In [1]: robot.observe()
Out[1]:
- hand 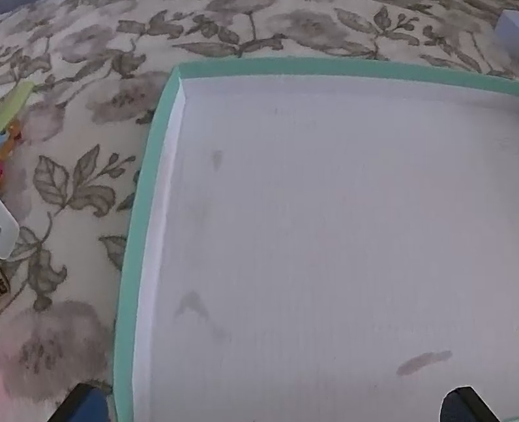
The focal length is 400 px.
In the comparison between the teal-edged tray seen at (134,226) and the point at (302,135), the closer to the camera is the teal-edged tray seen at (134,226).
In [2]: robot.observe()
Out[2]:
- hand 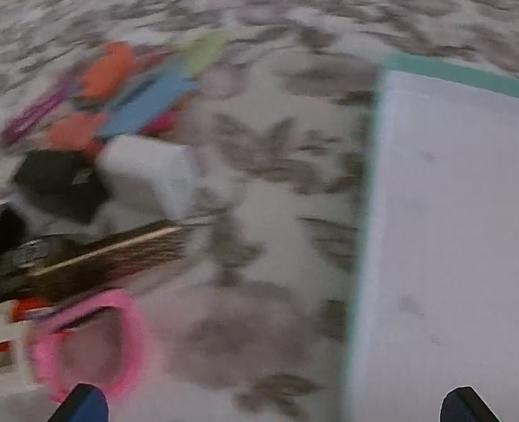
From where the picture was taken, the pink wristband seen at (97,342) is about 19.1 cm away.
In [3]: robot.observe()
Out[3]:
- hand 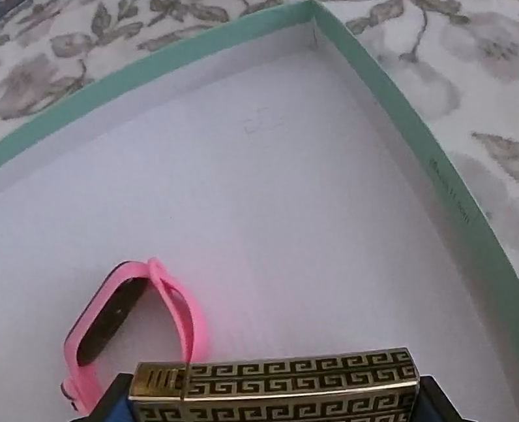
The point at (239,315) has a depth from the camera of 14.2 cm.
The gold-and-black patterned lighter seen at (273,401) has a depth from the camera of 9.3 cm.
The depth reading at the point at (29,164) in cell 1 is 26.5 cm.
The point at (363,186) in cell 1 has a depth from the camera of 23.4 cm.
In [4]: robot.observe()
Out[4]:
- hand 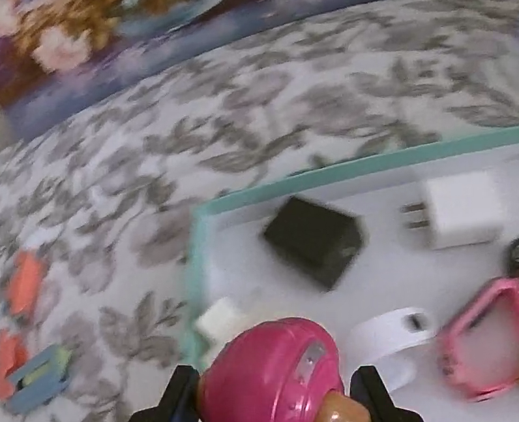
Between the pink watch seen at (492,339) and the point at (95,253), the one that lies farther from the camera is the point at (95,253).
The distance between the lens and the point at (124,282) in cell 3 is 13.3 cm.
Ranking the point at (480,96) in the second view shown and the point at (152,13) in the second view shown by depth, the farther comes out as the point at (152,13) in the second view shown.
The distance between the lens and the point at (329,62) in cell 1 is 26.2 cm.
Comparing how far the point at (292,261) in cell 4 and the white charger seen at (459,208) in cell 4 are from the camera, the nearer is the white charger seen at (459,208) in cell 4.
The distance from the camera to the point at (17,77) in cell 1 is 33.2 cm.
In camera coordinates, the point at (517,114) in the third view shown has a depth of 16.4 cm.
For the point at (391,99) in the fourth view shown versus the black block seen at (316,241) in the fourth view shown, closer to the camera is the black block seen at (316,241) in the fourth view shown.
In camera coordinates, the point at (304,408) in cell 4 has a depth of 8.8 cm.
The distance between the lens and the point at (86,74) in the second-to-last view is 23.2 cm.
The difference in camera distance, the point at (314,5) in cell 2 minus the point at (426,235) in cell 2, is 13.8 cm.
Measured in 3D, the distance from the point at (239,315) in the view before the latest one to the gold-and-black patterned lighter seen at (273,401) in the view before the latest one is 5.1 cm.
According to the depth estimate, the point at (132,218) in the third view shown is 17.0 cm from the camera.
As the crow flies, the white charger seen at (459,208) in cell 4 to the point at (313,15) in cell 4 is 32.9 cm.
